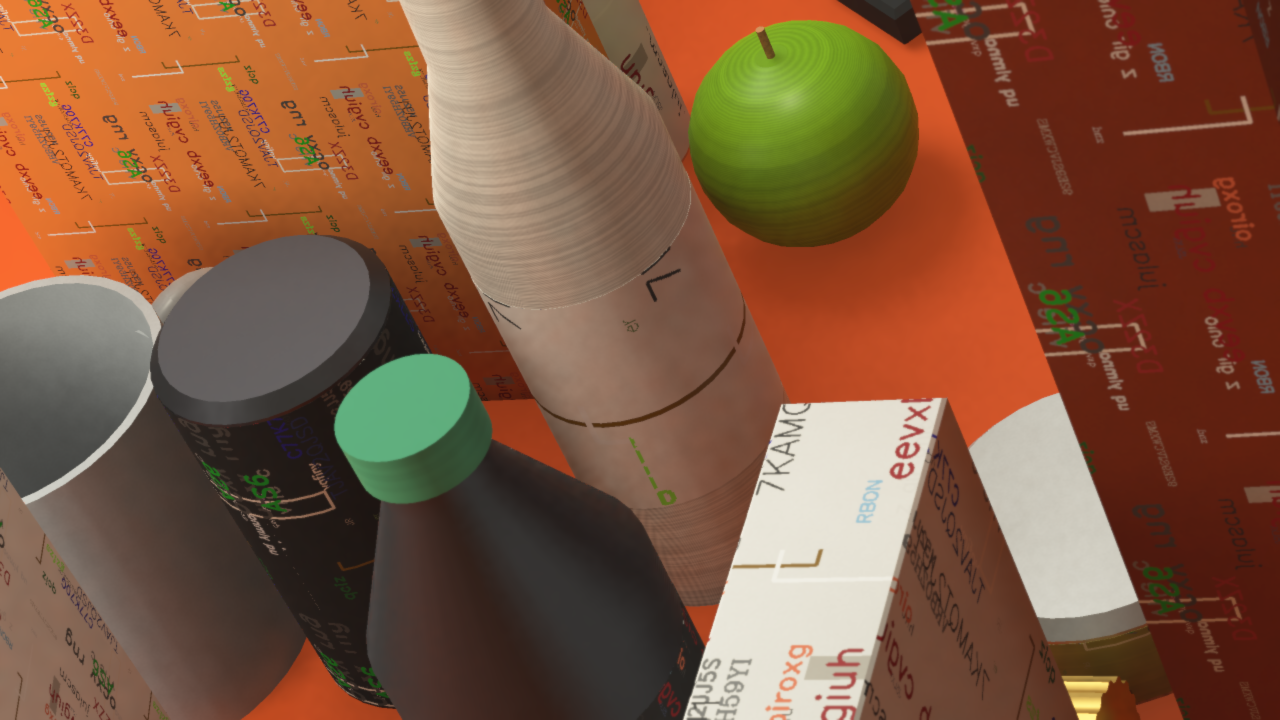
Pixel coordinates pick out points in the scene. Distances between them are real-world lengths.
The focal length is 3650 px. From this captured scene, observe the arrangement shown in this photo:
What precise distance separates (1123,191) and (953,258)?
37.5 centimetres

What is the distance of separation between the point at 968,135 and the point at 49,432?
1.443ft

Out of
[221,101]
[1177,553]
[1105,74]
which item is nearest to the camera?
[1105,74]

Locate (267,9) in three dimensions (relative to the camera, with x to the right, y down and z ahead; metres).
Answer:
(-0.098, -0.092, 0.956)

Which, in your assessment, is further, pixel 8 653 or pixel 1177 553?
pixel 8 653

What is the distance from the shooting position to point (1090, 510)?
89.8 centimetres

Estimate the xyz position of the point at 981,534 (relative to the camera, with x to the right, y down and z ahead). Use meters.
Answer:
(0.070, 0.036, 0.752)

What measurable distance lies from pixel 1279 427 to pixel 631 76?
0.41 meters

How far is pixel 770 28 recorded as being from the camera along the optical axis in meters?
1.04

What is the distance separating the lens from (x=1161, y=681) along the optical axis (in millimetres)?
886

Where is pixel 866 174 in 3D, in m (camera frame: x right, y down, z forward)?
(0.063, -0.052, 1.018)

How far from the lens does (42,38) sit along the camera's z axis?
98.8 cm

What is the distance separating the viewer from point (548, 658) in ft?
2.51

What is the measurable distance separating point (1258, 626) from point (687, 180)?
22.6cm

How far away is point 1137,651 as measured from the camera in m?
0.88

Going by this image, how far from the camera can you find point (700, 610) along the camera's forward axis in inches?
38.15

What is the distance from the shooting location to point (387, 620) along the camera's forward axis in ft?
2.54

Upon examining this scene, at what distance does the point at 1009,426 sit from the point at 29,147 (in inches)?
11.50

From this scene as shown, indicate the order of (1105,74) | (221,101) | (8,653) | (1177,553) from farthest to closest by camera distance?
(221,101), (8,653), (1177,553), (1105,74)

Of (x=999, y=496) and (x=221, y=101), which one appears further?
(x=221, y=101)

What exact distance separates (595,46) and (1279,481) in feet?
1.18

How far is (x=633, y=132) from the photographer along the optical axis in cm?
88.2
